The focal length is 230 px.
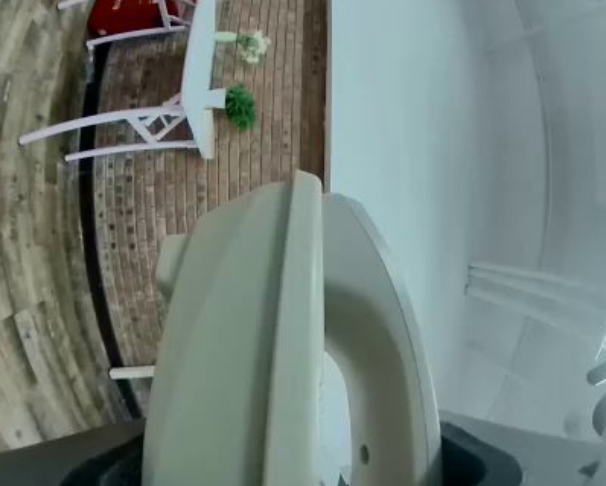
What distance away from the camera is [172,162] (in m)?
1.184

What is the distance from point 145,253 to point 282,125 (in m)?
1.071

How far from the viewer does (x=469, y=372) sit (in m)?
1.788

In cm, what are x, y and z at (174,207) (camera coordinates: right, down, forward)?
(-70.1, -21.6, 119.9)

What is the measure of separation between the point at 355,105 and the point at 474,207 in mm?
1234

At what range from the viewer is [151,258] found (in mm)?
1171

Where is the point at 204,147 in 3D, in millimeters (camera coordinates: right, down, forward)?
(-462, -476, 1067)

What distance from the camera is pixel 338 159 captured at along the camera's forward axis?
51.92 inches

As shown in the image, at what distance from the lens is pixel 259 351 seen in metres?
0.061

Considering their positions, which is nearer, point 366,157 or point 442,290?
point 366,157

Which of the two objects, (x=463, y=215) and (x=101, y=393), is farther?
(x=463, y=215)

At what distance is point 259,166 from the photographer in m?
1.330

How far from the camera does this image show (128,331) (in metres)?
1.131

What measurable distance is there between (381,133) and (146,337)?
1910 millimetres

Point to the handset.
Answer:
(273, 415)

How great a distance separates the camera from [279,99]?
133.7cm

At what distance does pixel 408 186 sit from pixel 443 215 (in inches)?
15.31

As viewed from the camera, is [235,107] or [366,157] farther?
[366,157]
